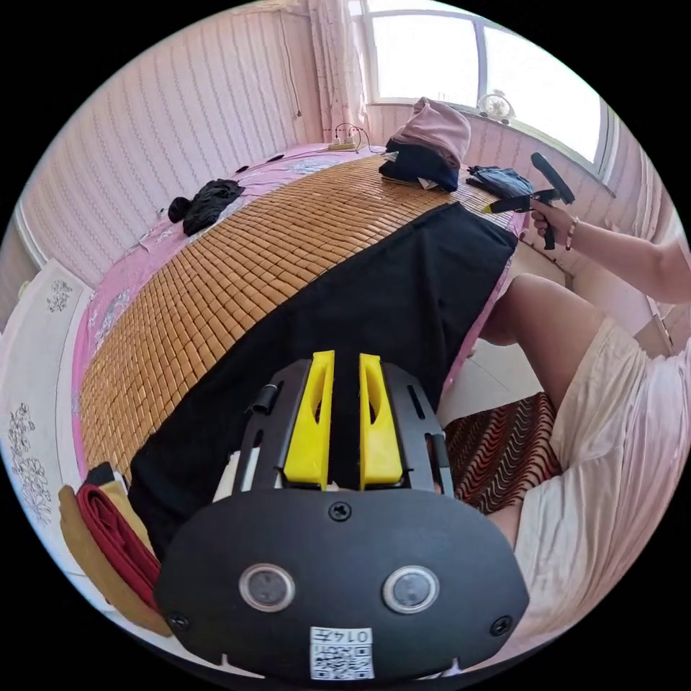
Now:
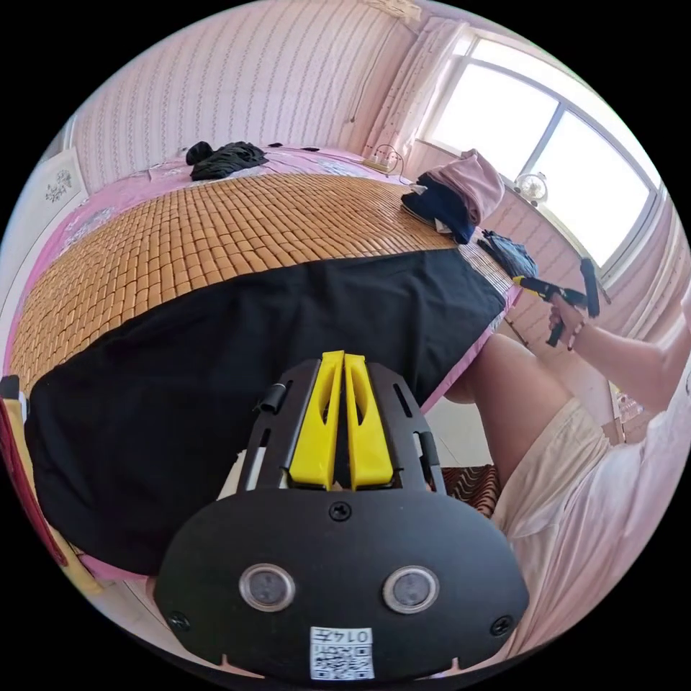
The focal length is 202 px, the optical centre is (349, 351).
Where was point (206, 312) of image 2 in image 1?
[267, 343]
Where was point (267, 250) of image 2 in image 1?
[288, 273]
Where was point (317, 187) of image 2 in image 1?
[301, 194]
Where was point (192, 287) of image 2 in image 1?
[244, 328]
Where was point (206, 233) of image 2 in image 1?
[231, 278]
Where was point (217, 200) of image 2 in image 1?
[222, 245]
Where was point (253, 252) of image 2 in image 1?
[277, 279]
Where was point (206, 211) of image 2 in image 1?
[219, 260]
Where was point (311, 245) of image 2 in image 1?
[321, 254]
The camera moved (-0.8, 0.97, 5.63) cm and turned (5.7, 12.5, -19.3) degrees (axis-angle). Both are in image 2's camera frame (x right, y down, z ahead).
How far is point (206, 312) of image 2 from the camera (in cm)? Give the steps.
Match in image 1: (267, 343)
Lens distortion: too large to triangulate
Estimated depth ≈ 19.6 cm
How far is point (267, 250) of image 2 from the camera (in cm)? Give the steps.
Match in image 1: (288, 273)
Lens distortion: too large to triangulate
Estimated depth ≈ 30.6 cm
